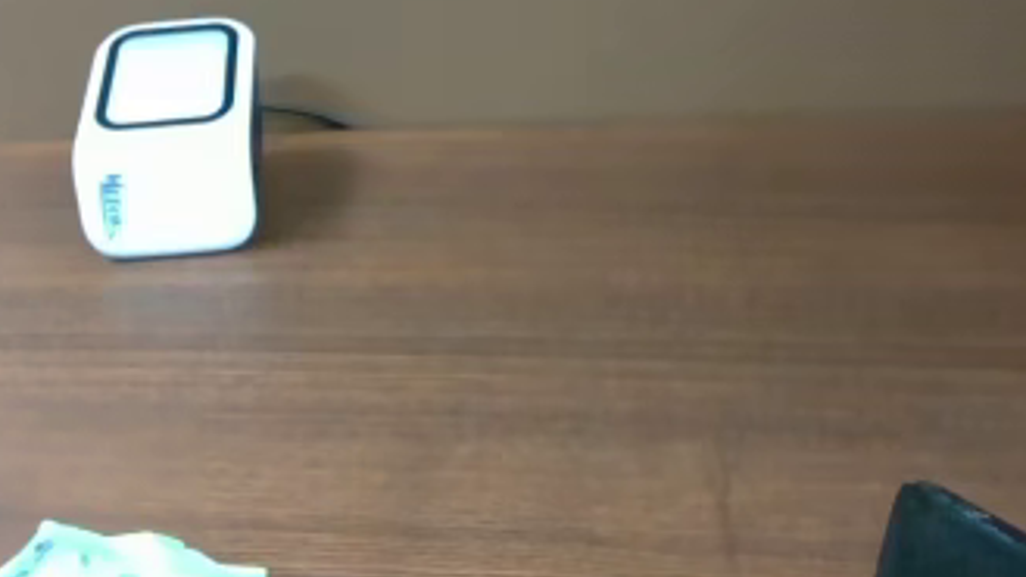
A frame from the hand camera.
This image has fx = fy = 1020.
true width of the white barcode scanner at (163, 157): 9.2 cm
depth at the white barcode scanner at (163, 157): 49.9 cm
